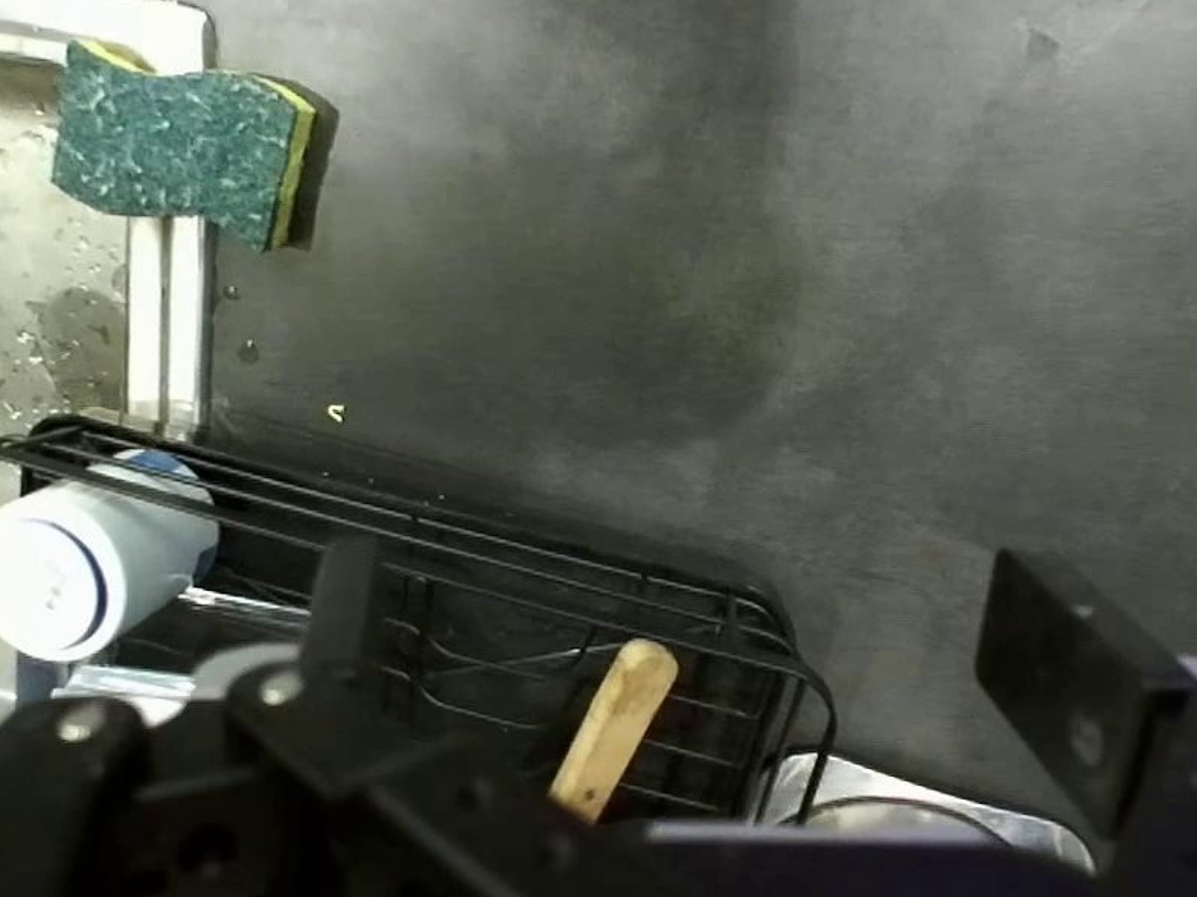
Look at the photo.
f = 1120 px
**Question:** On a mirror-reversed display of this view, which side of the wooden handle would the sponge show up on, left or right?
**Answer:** right

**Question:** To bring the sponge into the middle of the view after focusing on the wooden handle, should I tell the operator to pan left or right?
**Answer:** left

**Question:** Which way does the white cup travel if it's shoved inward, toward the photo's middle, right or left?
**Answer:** right

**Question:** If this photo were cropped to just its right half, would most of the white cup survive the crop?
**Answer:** no

